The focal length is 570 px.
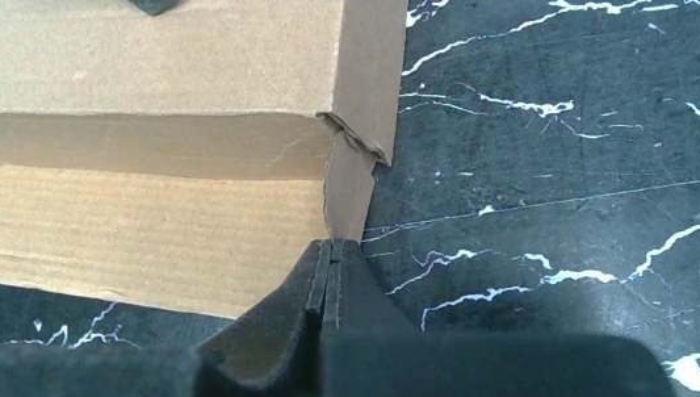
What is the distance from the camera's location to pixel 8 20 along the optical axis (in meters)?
0.165

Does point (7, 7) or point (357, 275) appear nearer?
point (357, 275)

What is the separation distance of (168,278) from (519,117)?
0.401 feet

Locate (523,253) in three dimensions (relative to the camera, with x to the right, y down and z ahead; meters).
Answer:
(0.049, 0.015, 0.160)

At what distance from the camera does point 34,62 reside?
0.159m

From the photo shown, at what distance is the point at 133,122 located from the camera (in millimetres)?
153

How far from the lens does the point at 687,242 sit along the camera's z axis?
5.84 inches

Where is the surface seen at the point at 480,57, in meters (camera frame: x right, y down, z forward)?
(0.041, -0.044, 0.176)

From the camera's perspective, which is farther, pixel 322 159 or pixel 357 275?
pixel 322 159

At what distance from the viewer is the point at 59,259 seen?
0.201 meters

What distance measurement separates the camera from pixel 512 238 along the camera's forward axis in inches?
6.37

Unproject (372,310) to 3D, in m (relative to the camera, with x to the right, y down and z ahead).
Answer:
(0.004, 0.018, 0.094)

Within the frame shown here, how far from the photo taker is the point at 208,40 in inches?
5.65

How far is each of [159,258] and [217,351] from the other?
124 millimetres

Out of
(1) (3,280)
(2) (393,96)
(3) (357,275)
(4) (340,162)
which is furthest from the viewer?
(1) (3,280)

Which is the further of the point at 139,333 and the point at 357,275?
the point at 139,333

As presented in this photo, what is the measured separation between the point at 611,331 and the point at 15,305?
0.200m

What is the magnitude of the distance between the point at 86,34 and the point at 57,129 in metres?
0.030

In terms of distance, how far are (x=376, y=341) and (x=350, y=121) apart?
0.111 meters

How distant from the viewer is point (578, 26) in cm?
16.9

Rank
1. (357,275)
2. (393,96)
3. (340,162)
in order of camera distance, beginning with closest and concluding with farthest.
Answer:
1. (357,275)
2. (340,162)
3. (393,96)

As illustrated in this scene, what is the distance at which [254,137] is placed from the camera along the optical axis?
150 millimetres

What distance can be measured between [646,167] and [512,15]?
0.061 meters
